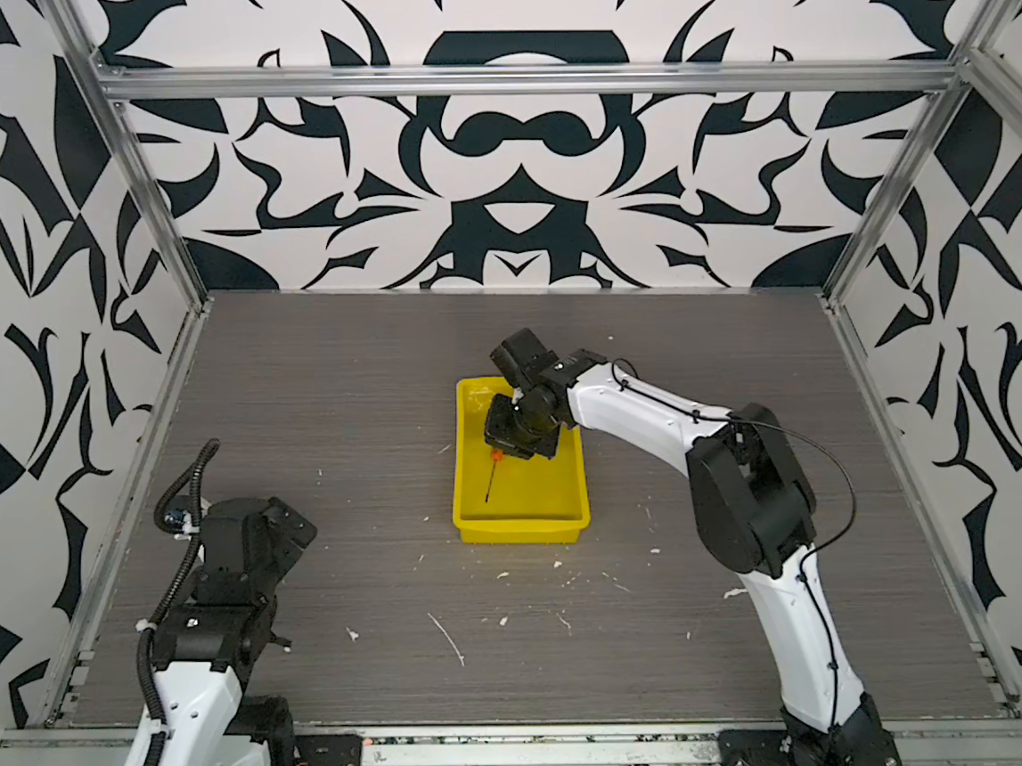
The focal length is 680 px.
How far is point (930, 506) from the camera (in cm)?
102.0
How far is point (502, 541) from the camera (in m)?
0.928
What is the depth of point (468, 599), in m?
0.882
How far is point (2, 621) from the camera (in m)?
0.784
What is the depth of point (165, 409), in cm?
113.3
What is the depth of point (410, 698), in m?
0.811
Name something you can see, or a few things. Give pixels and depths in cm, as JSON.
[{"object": "black corrugated cable", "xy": [153, 706], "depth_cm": 51.8}, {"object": "aluminium frame crossbar", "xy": [924, 79], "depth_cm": 96.5}]
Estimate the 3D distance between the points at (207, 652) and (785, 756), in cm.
62.6
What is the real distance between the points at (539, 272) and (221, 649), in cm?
86.6
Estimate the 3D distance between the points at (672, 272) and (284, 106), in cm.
72.1
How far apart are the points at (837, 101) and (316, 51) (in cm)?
76.0
